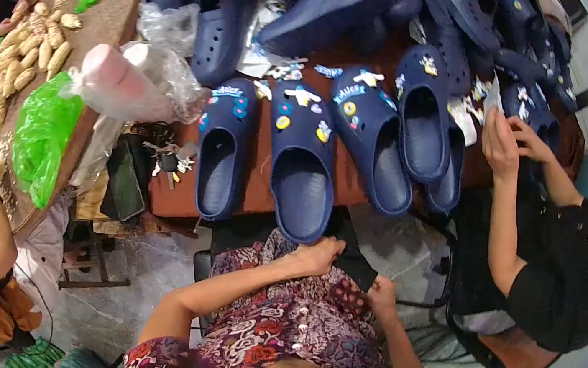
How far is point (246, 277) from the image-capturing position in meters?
0.423

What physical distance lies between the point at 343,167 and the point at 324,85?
0.605 ft

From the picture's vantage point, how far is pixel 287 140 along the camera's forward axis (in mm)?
428

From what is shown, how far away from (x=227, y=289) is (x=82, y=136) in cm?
44.2

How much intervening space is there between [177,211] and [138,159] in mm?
147

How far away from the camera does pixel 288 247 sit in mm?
582

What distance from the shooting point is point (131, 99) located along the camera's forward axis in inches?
14.97

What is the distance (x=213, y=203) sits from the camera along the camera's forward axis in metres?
0.460

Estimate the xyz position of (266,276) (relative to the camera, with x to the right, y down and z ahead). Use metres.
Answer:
(-0.044, 0.160, 0.427)

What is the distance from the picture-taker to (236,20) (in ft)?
1.555

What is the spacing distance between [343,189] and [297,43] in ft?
1.039

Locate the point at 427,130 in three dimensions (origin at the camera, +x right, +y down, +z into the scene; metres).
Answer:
(0.248, -0.094, 0.420)

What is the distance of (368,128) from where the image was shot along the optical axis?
1.426ft

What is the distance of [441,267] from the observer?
2.696ft

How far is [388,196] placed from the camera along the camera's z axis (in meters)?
0.464

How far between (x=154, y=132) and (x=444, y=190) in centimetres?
64.0

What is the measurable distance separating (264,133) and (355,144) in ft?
0.599

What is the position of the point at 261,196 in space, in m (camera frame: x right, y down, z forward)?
(-0.064, 0.024, 0.500)
